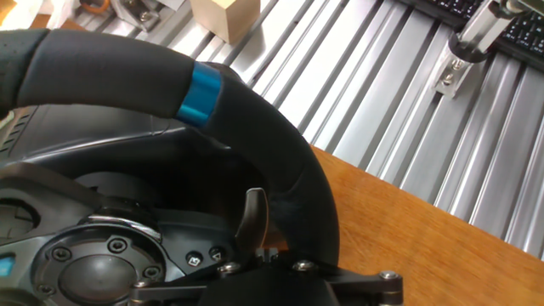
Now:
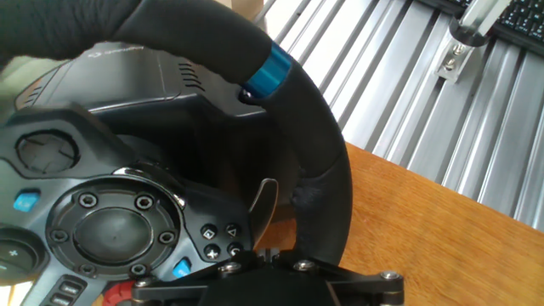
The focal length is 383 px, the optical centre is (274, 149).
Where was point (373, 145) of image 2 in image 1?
[366, 163]
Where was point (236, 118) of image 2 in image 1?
[226, 150]
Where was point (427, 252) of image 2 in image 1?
[416, 275]
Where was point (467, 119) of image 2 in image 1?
[463, 137]
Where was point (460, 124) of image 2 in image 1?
[455, 142]
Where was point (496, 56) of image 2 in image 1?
[496, 70]
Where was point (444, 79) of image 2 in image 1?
[441, 94]
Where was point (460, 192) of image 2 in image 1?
[452, 213]
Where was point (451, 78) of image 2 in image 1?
[449, 93]
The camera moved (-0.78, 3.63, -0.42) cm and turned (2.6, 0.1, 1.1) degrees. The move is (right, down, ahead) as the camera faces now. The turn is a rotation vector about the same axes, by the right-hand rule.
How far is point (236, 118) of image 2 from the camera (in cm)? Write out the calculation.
Same point in image 1: (226, 150)
Lens distortion: small
With the camera's turn undone = (226, 150) rotated by (-2.6, -0.1, -1.1) degrees = (225, 168)
Shift in y = 168 - 118 = 50 px
Pixels from centre = 168 - 149 = 19 px
Depth = (focal length · move down - pixels from centre · move ahead) / shift = (383 · 3.63 - 19 · (-0.42)) / 50 = (1390.29 - (-7.98)) / 50 = 1398.27 / 50 = 28.0 cm
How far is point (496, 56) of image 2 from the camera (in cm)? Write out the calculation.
Same point in image 1: (496, 70)
Lens distortion: small
With the camera's turn undone = (496, 70) rotated by (-2.6, -0.1, -1.1) degrees = (492, 84)
Shift in y = 84 - 56 = 28 px
Pixels from centre = 84 - 149 = -65 px
Depth = (focal length · move down - pixels from centre · move ahead) / shift = (383 · 3.63 - (-65) · (-0.42)) / 28 = (1390.29 - 27.3) / 28 = 1362.99 / 28 = 48.7 cm
